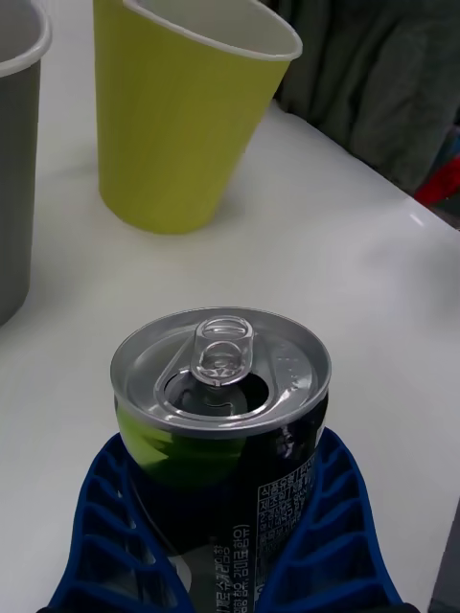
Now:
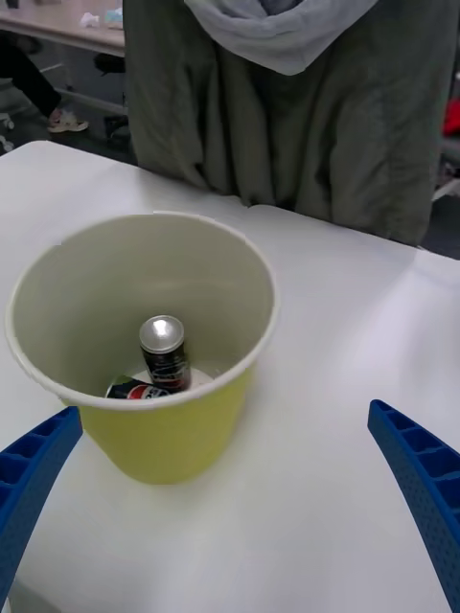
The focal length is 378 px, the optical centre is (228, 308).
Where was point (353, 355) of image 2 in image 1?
[323, 231]
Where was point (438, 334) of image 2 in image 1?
[399, 250]
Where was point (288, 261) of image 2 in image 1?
[298, 159]
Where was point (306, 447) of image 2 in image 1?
[258, 262]
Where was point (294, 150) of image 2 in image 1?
[339, 66]
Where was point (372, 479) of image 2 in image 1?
[303, 300]
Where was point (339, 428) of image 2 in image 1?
[291, 263]
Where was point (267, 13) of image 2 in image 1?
out of view
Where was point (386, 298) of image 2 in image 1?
[368, 213]
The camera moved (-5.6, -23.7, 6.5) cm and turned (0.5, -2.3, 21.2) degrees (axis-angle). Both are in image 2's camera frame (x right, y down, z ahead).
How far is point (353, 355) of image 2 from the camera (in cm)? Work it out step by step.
Same point in image 1: (323, 231)
Lens distortion: small
With the camera's turn undone = (323, 231) rotated by (-0.5, 2.3, -21.2) degrees = (305, 202)
Parallax in y = 202 - 355 = -153 px
Pixels from centre = 202 - 308 = -106 px
Depth = (focal length * move down - pixels from centre * move ahead) / parallax = (378 * (-23.7) - (-106) * 6.5) / (-153) = (-8958.6 - (-689)) / (-153) = -8269.6 / (-153) = 54.0 cm
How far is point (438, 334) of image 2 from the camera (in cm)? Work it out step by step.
Same point in image 1: (399, 250)
Lens distortion: small
With the camera's turn undone = (399, 250) rotated by (-0.5, 2.3, -21.2) degrees = (384, 191)
Parallax in y = 191 - 334 = -143 px
Pixels from centre = 191 - 308 = -117 px
Depth = (focal length * move down - pixels from centre * move ahead) / parallax = (378 * (-23.7) - (-117) * 6.5) / (-143) = (-8958.6 - (-760.5)) / (-143) = -8198.1 / (-143) = 57.3 cm
